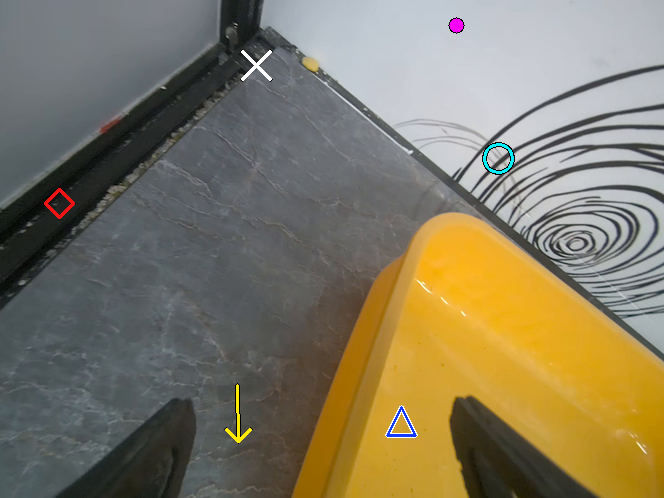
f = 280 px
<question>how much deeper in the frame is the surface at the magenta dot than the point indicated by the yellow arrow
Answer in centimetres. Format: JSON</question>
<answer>{"estimate_cm": 9}</answer>
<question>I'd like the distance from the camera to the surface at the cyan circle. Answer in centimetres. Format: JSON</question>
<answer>{"estimate_cm": 31}</answer>
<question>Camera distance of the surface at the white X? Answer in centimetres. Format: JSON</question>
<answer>{"estimate_cm": 25}</answer>
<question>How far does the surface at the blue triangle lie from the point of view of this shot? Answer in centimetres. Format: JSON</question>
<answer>{"estimate_cm": 19}</answer>
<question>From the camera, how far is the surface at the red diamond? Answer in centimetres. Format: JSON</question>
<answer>{"estimate_cm": 17}</answer>
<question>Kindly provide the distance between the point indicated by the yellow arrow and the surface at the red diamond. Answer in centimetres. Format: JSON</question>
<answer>{"estimate_cm": 18}</answer>
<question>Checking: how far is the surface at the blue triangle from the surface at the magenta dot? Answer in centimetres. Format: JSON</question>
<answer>{"estimate_cm": 30}</answer>
